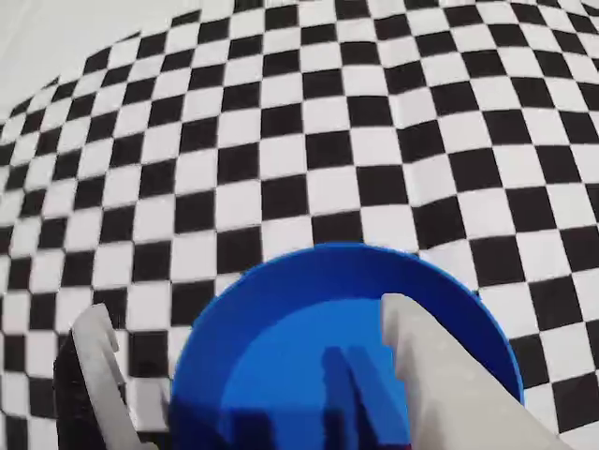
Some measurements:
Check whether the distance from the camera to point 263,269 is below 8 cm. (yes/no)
No
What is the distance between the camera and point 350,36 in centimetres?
25.7 cm
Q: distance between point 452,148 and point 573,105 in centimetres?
7.2 cm
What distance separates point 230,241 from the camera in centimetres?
20.7 cm
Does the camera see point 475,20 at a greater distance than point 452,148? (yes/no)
Yes
